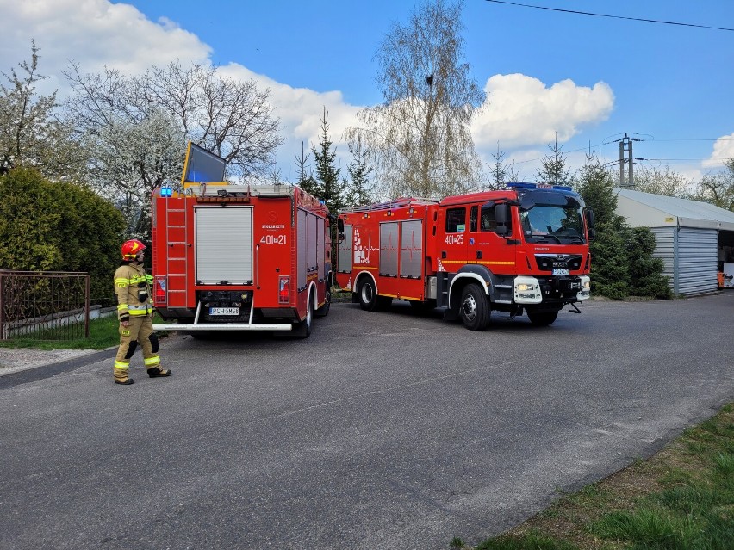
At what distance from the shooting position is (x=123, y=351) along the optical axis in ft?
23.7

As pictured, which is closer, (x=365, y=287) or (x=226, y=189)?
(x=226, y=189)

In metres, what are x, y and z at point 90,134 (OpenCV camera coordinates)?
(-9.94, -5.06, 20.30)

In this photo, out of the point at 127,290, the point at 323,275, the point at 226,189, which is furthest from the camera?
the point at 323,275

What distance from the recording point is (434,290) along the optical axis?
1333 cm

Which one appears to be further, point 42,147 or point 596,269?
point 596,269

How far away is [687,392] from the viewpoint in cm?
688

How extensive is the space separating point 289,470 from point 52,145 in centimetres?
1647

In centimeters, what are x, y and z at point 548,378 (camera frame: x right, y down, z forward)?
(243, 139, 757)

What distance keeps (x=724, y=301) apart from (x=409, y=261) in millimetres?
14063

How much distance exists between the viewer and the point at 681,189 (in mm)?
50125

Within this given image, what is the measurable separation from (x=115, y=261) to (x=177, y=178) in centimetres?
635

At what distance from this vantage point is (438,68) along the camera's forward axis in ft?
86.4

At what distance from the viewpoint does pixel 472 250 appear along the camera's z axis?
12.1 meters

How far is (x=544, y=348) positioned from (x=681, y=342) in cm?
303

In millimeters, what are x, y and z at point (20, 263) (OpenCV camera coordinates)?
(-6836, -221, 11109)

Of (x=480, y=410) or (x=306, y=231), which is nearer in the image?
(x=480, y=410)

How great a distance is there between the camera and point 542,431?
534 centimetres

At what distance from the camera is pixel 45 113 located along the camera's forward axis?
16.9 meters

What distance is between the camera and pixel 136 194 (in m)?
19.2

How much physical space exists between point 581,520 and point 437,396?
10.3ft

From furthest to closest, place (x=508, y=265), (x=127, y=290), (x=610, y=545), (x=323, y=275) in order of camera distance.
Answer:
(x=323, y=275) → (x=508, y=265) → (x=127, y=290) → (x=610, y=545)

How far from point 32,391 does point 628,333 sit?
35.4ft
